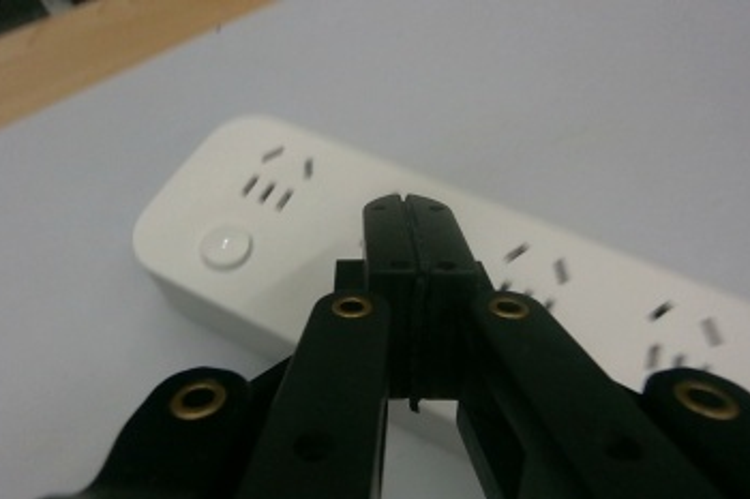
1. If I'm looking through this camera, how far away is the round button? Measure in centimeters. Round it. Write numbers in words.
fourteen centimetres
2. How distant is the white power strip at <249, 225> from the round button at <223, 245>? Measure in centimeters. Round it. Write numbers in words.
one centimetre
